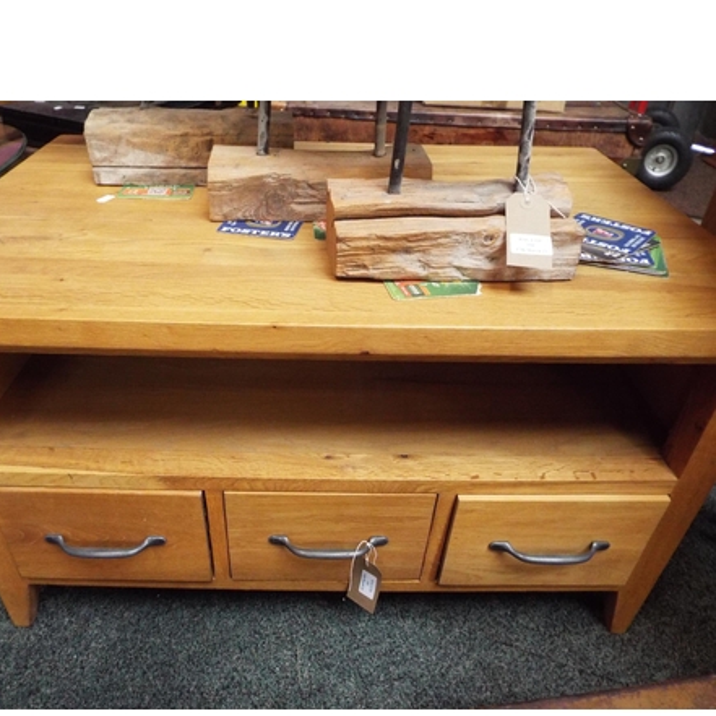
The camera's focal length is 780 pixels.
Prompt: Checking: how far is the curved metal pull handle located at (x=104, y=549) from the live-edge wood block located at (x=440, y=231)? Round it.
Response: 56 centimeters.

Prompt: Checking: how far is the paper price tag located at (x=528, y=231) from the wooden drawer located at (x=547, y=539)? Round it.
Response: 38 centimeters.

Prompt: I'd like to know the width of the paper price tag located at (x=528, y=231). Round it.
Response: 5 centimeters.

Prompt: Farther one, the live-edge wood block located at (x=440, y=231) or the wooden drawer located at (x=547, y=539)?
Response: The wooden drawer.

